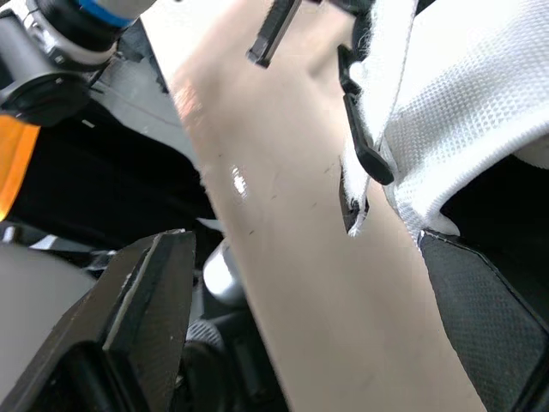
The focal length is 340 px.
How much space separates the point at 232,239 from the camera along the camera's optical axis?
212 mm

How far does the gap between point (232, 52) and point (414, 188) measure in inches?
8.74

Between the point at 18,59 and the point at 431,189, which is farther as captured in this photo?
the point at 18,59

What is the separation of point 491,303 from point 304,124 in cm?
15.4

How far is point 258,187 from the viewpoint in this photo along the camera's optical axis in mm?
208

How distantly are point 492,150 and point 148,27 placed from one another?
0.404 metres

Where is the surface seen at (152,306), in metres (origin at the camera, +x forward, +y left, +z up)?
(0.064, 0.024, -0.019)

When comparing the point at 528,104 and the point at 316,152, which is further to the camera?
the point at 316,152

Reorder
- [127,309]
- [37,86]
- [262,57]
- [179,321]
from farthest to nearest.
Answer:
1. [37,86]
2. [262,57]
3. [179,321]
4. [127,309]

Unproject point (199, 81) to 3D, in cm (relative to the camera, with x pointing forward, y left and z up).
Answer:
(28.2, 6.4, 10.6)

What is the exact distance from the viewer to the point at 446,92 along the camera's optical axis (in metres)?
0.085

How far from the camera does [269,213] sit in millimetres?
198

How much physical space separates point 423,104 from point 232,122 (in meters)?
0.171

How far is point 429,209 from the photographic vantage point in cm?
8.8

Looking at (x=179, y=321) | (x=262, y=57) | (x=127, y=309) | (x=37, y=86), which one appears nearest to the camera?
(x=127, y=309)

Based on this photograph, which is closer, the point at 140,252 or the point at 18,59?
the point at 140,252

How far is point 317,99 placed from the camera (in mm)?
201

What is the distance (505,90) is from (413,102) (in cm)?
2.1

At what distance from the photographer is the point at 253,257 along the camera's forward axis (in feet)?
0.645

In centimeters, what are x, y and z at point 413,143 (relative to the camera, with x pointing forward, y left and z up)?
(9.0, -3.7, 1.7)

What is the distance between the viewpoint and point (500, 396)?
65 mm

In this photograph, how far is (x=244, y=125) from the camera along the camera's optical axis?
23.2 cm

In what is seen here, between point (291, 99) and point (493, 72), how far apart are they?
0.477 feet
